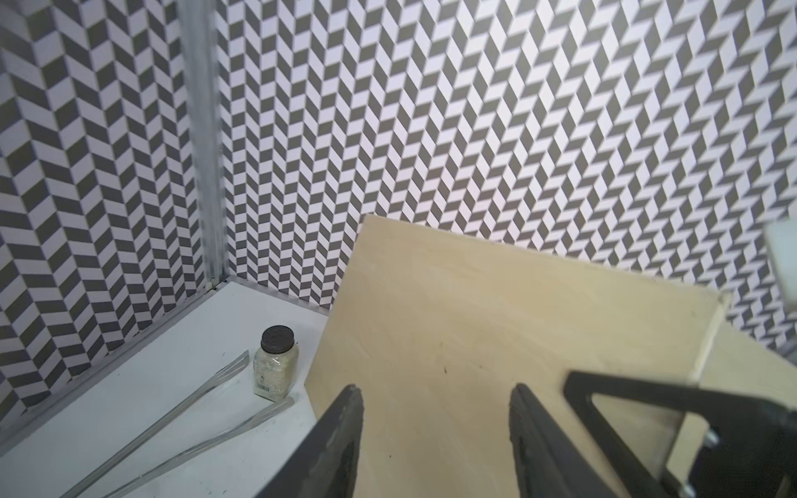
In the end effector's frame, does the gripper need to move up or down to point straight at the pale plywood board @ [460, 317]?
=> Down
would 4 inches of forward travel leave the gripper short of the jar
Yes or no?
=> Yes
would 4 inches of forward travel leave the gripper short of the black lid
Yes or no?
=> Yes
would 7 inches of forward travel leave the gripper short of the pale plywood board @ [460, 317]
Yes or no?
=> No
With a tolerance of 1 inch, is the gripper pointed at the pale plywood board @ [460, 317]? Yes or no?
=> No
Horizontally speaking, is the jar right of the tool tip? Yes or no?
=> No
